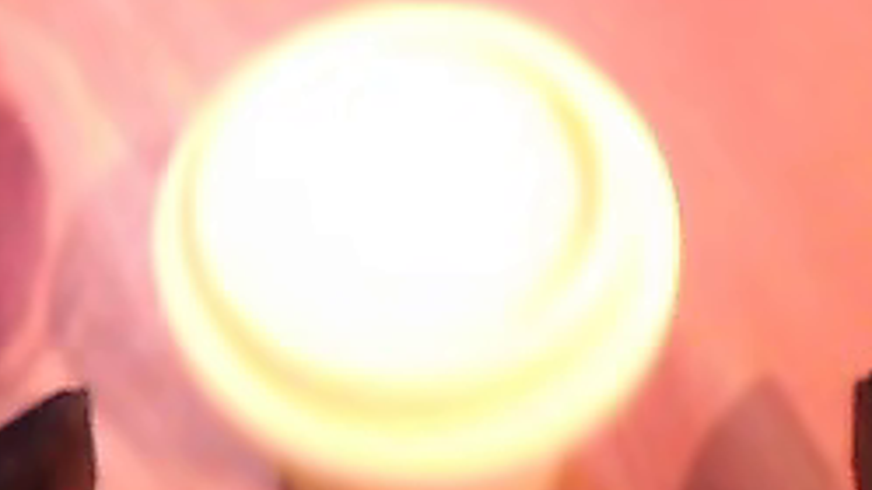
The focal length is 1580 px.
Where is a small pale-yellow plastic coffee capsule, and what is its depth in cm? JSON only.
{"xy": [418, 215], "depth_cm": 10.6}
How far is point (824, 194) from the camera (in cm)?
15.8
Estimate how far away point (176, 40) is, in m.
0.170
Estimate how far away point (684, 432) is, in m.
0.144
